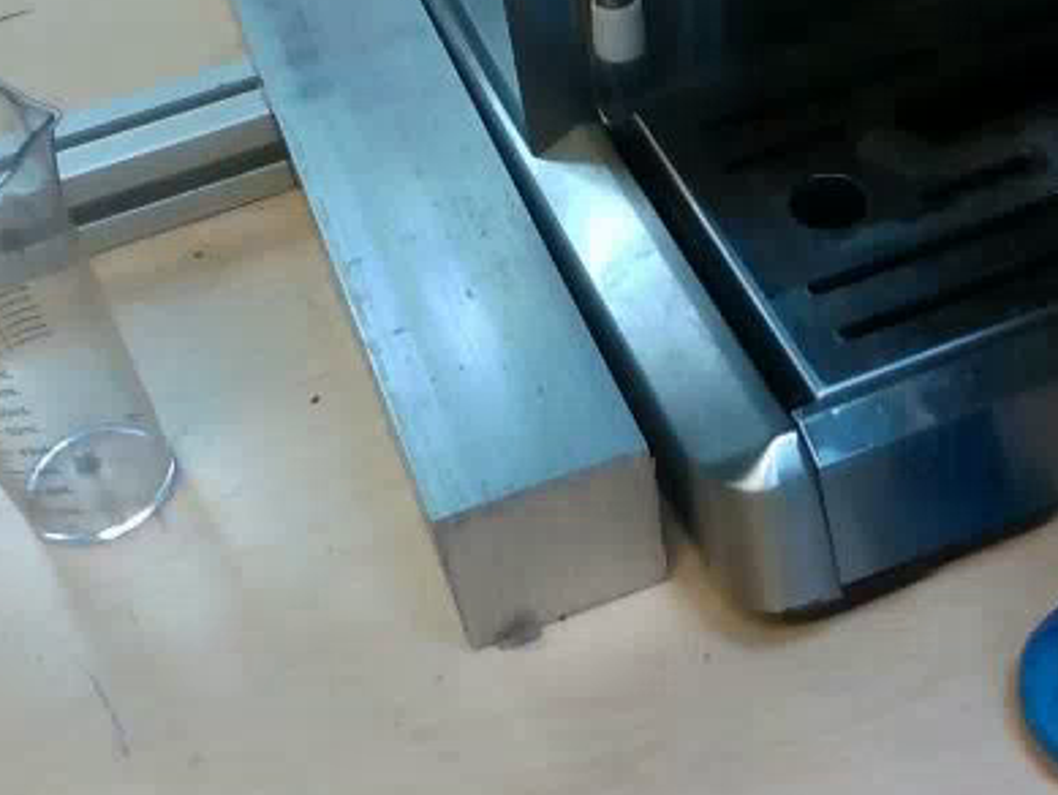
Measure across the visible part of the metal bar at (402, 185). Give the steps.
True size: about 5.1 cm
Edge pixels: (312, 219), (496, 150)
Apparent size = sqrt((496 - 312)^2 + (219 - 150)^2) = 197 px
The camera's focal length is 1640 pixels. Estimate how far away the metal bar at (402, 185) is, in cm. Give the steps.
Distance from the camera = focal length * true size / apparent size = 1640 * 5.1 / 197 = 42.5 cm
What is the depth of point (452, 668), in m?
0.395
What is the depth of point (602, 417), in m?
0.370
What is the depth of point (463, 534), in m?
0.363
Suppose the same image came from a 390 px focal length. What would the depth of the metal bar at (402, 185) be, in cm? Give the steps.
Distance from the camera = focal length * true size / apparent size = 390 * 5.1 / 197 = 10.1 cm
